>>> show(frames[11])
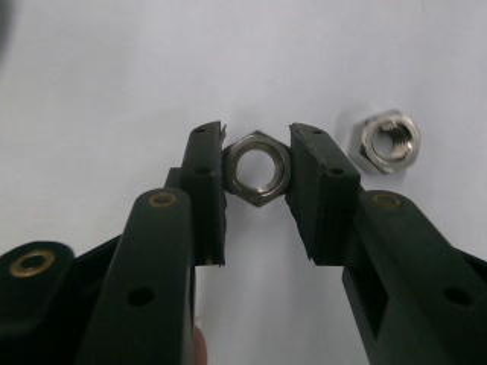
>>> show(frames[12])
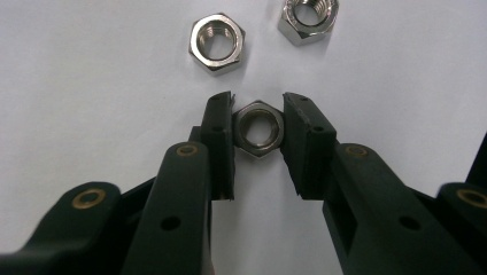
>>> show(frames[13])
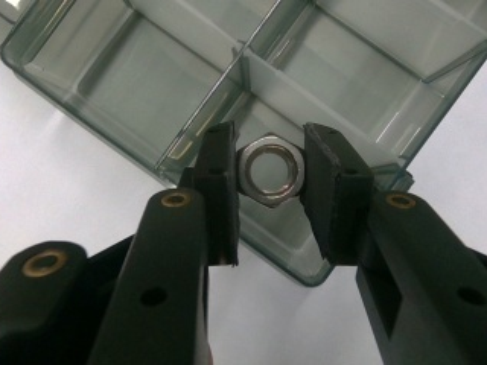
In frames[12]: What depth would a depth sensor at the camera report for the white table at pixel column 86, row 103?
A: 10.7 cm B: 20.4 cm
A
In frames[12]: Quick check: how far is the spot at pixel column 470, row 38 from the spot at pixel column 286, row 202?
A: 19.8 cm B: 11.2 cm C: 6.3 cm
B
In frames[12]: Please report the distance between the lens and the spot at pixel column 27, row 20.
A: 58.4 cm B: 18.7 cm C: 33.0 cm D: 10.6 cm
D
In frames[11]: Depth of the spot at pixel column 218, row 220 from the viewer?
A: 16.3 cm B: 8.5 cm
B
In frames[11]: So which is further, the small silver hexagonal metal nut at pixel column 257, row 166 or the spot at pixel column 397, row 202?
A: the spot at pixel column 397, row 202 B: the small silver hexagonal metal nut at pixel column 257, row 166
B
